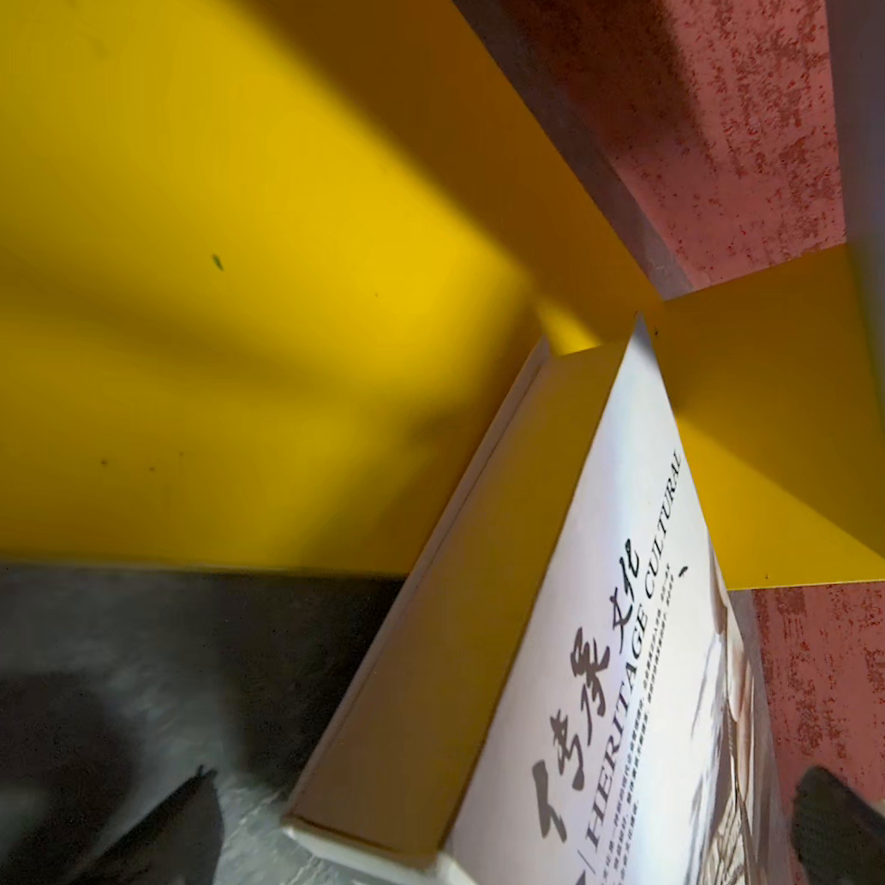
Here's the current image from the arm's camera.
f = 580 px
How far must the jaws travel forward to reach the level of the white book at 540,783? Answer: 1.7 centimetres.
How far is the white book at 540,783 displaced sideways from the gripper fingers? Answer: Right: 0.7 centimetres.
